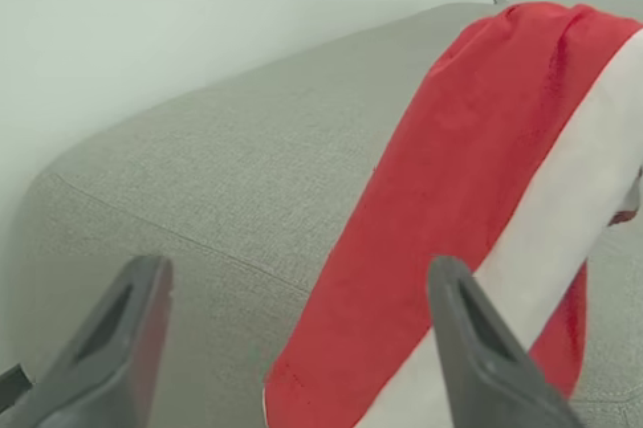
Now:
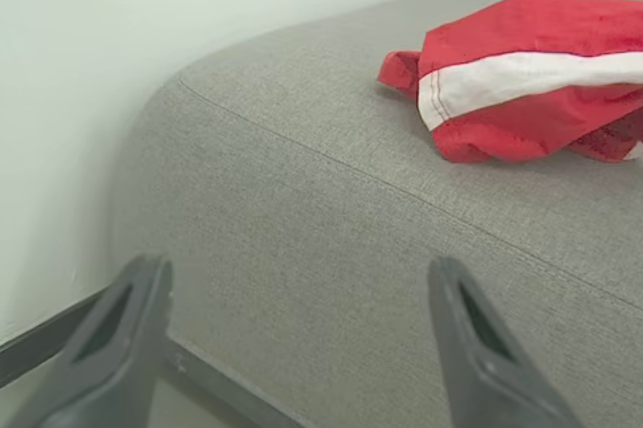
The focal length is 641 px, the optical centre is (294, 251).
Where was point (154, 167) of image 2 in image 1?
[32, 254]
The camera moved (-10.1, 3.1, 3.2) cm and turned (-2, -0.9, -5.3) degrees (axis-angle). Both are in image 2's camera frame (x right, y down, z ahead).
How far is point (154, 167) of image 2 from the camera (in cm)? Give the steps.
Same point in image 1: (32, 254)
Lens distortion: small
Corrected for the turn = (32, 254) rotated by (2, 0.9, 5.3) degrees = (45, 208)
Parallax in x = 45 − 154 = -109 px
Pixels from centre = 45 − 294 = -249 px
Depth = (focal length × move right − pixels from centre × move ahead) / parallax = (641 × (-10.1) − (-249) × 3.2) / (-109) = (-6474.1 − (-796.8)) / (-109) = -5677.3 / (-109) = 52.1 cm
